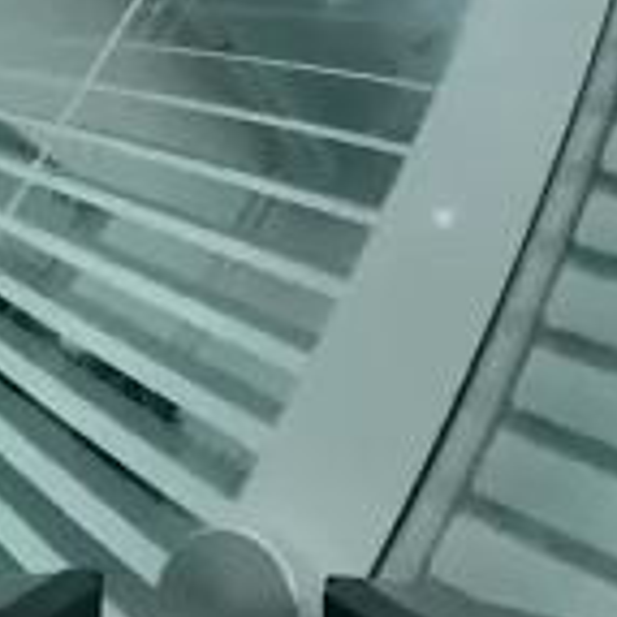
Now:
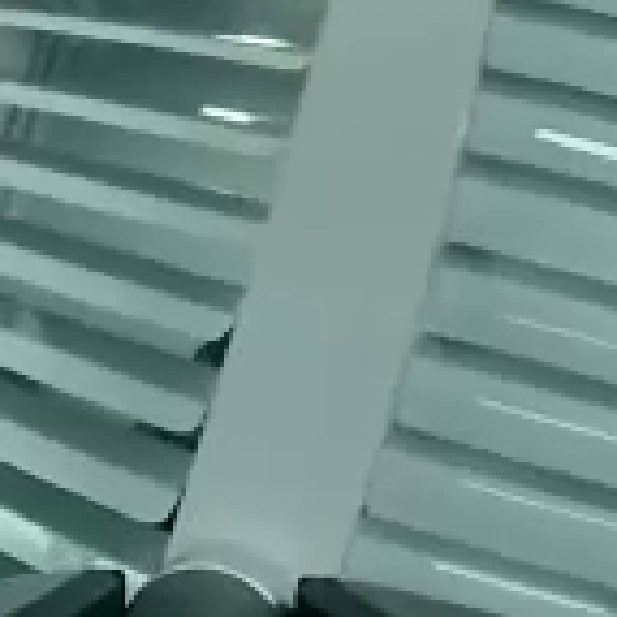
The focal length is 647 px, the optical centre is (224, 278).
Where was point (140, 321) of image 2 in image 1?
[267, 380]
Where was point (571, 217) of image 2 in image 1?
out of view
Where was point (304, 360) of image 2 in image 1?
[391, 413]
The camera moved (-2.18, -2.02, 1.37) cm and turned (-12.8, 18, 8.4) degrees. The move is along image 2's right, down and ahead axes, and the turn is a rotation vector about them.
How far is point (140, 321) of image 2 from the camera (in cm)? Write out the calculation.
Same point in image 1: (267, 380)
Lens distortion: small
Without the rotation = (267, 380) rotated by (12.8, -18, -8.4) degrees = (65, 242)
Shift in y = 242 − 321 = -79 px
Pixels from centre = 242 − 278 = -36 px
Depth = (focal length × move down − pixels from centre × move ahead) / shift = (647 × (-2.02) − (-36) × 1.37) / (-79) = (-1306.94 − (-49.32)) / (-79) = -1257.62 / (-79) = 15.9 cm
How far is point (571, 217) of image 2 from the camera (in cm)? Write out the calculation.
Same point in image 1: out of view, so can't triangulate
Depth by eye ≈ 12.9 cm
